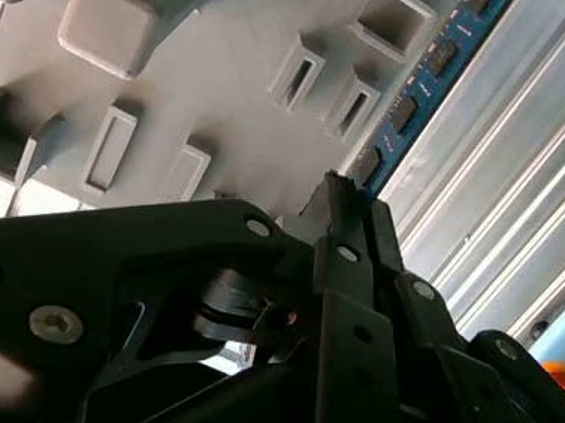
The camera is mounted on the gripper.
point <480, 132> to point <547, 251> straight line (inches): 4.2
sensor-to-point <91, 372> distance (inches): 2.9
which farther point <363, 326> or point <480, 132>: point <480, 132>
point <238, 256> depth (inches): 4.3
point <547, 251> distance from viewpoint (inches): 16.1
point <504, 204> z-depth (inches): 15.4
